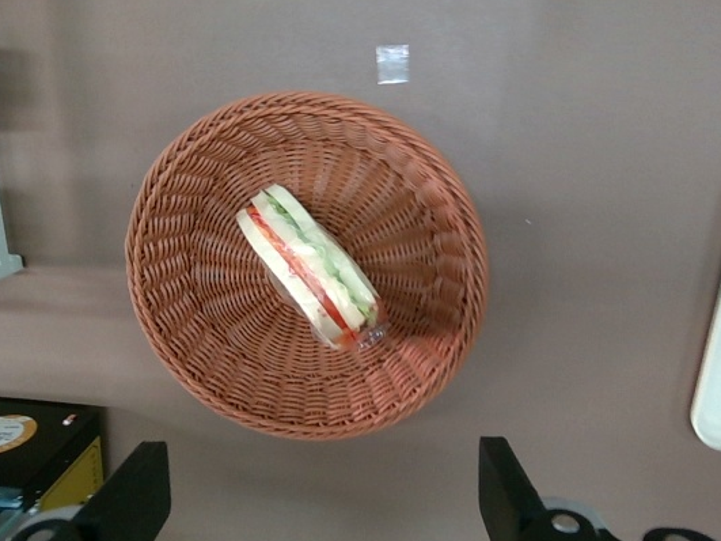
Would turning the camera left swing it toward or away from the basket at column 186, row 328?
toward
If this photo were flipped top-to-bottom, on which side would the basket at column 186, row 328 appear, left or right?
left
